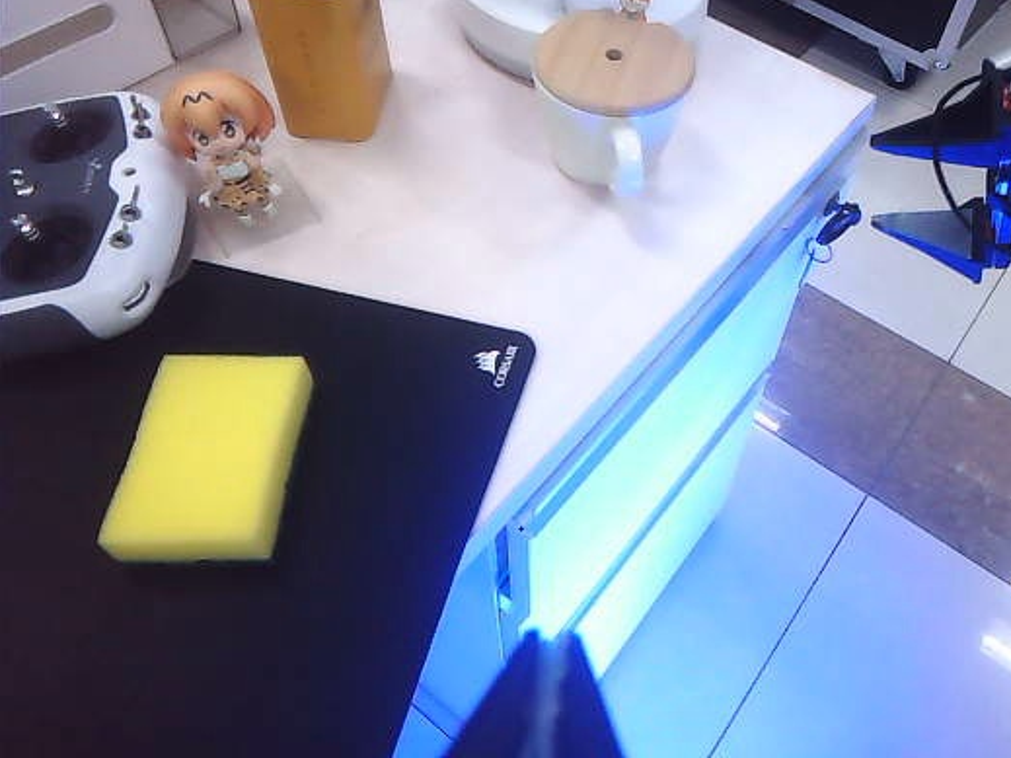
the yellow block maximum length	0.103 m
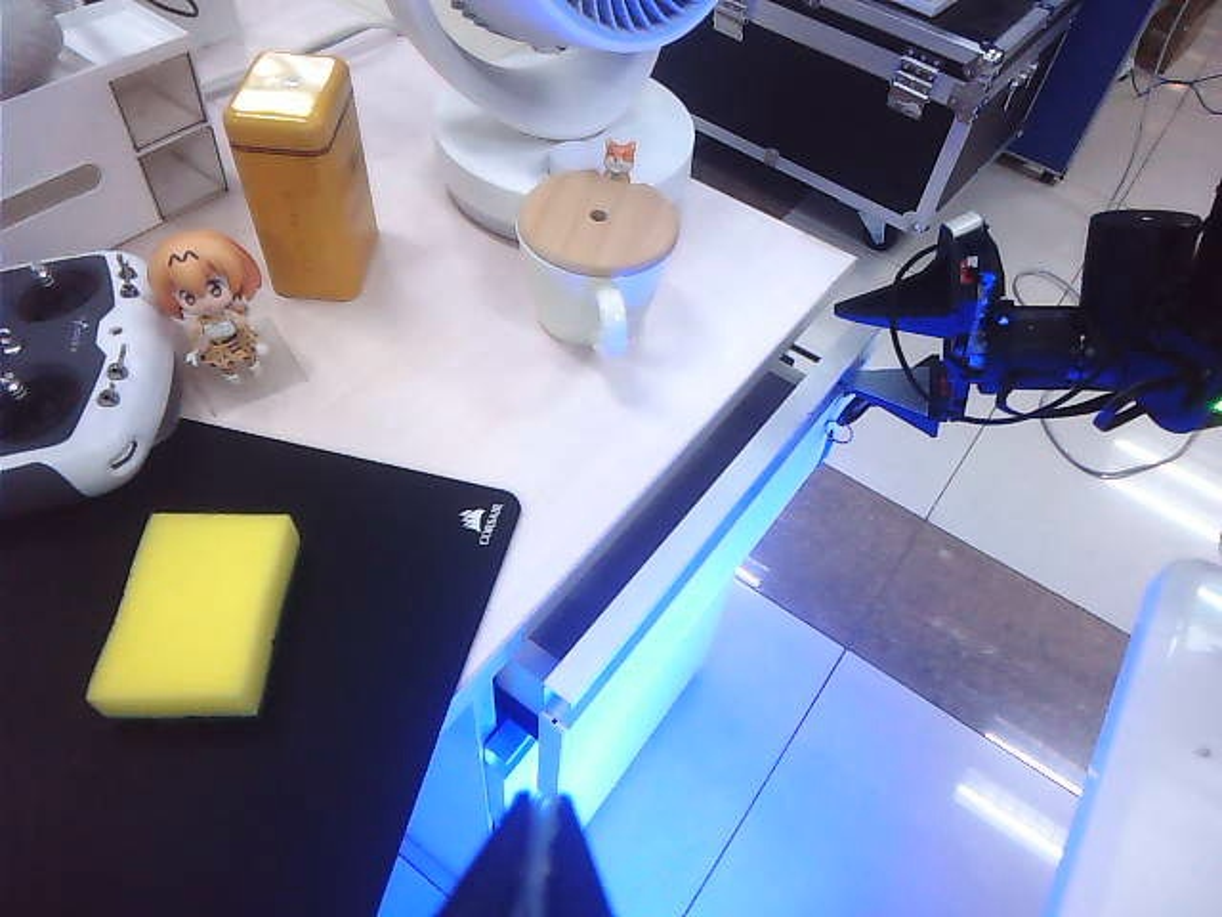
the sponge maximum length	0.101 m
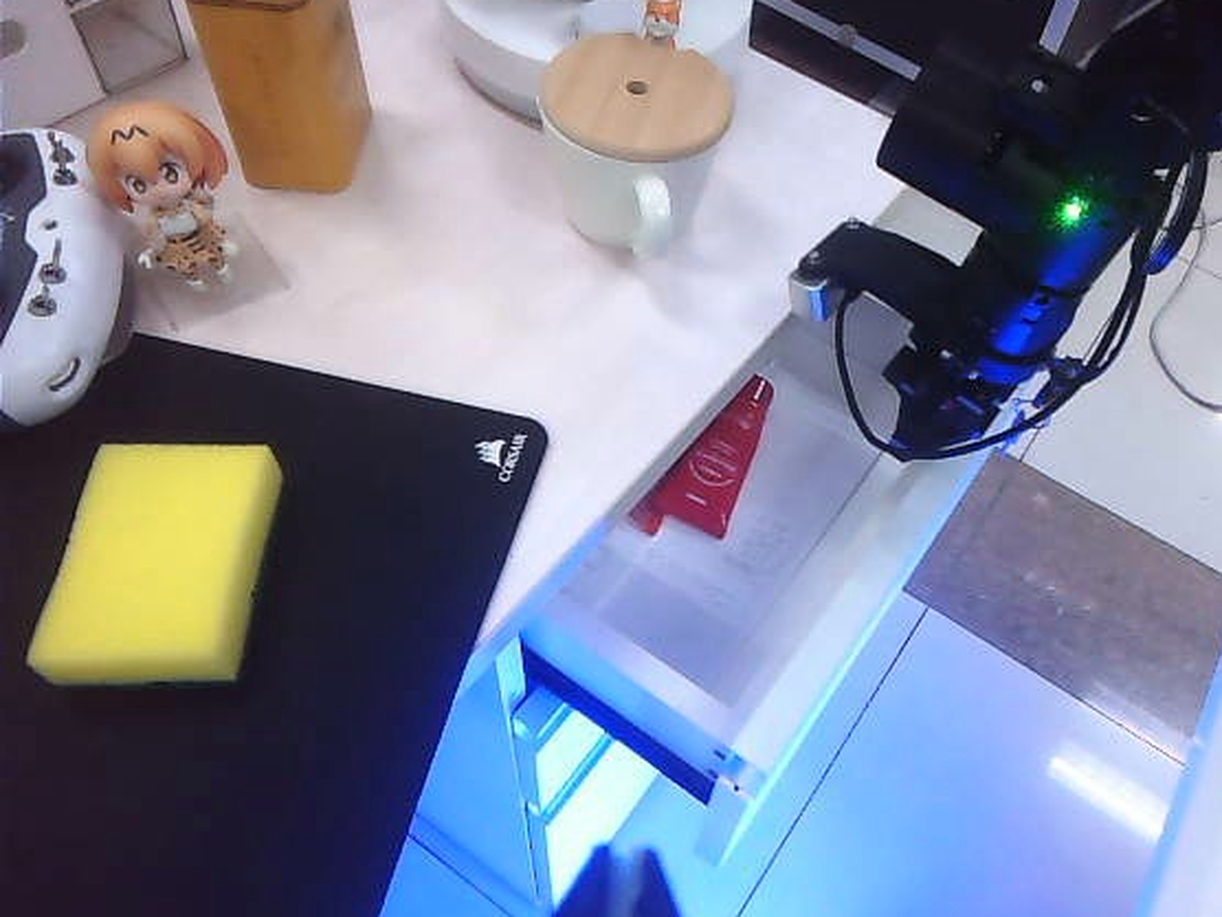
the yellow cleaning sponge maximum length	0.102 m
